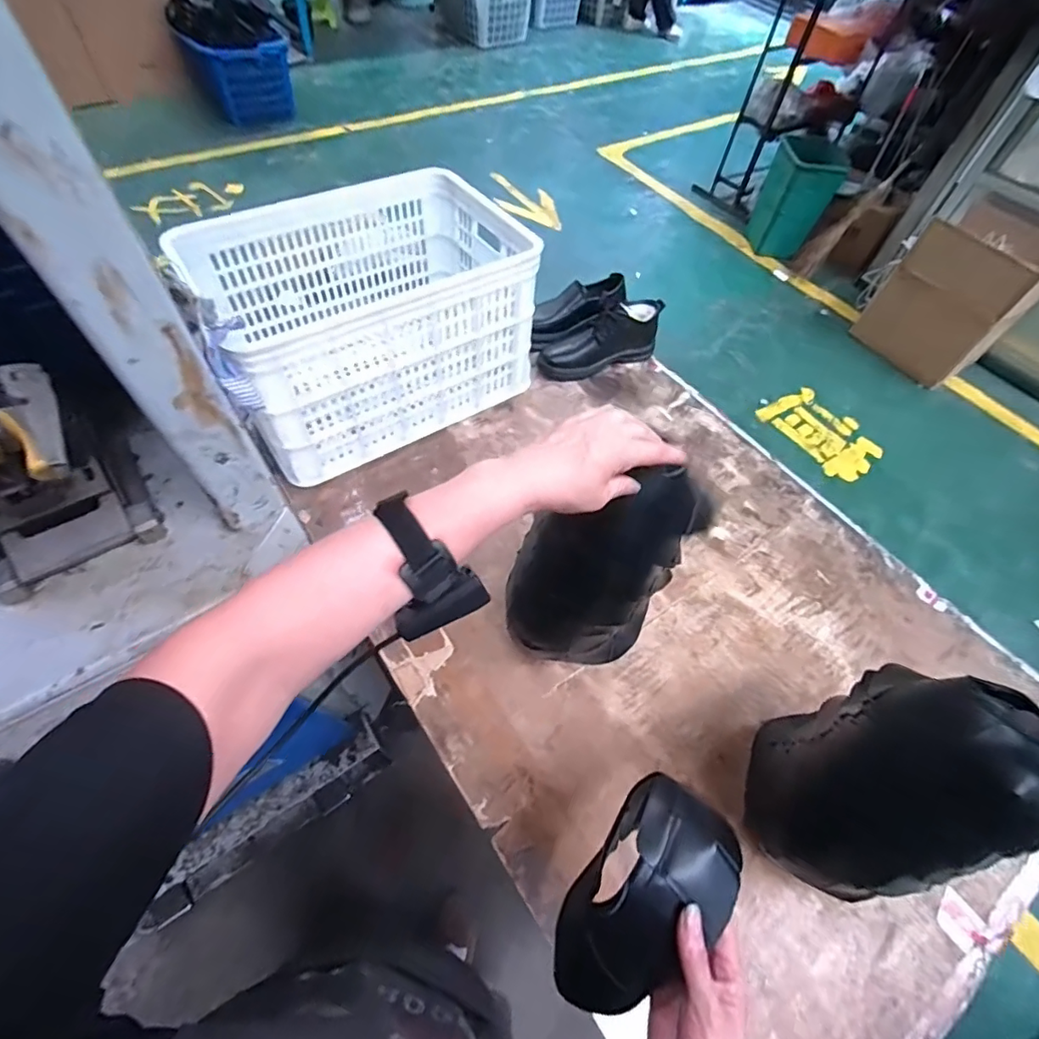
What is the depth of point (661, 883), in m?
0.398
